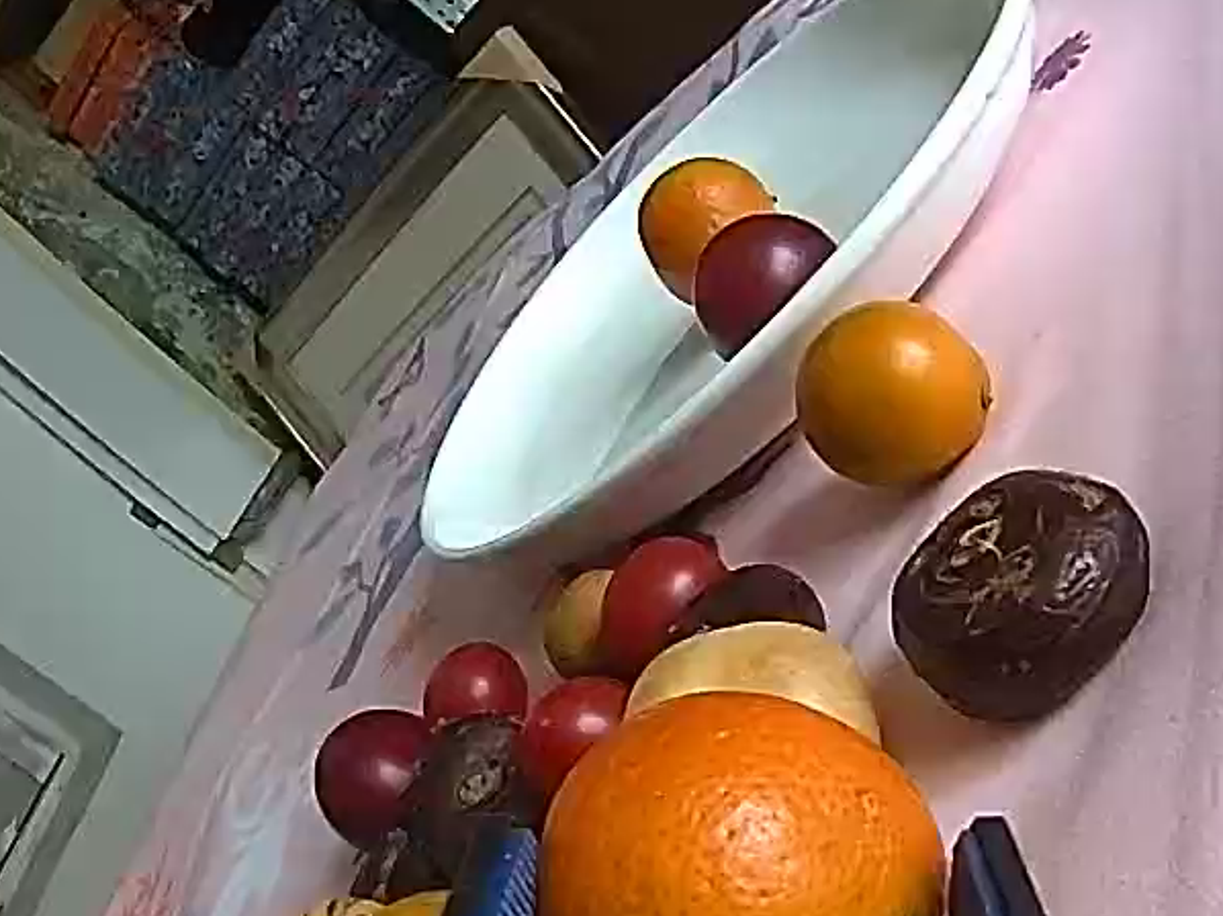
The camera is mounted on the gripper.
- Which direction, right or left, gets the plate at [598, 418] over to the dark fruit at [1019, 591]?
- right
- is the plate at [598, 418] farther from the camera than the dark fruit at [1019, 591] or closer? one word please
- farther
- width of the dark fruit at [1019, 591] more than 0.1 metres?
- no
- in the photo, does the plate at [598, 418] have to go down or up to get to the dark fruit at [1019, 591]?
- down
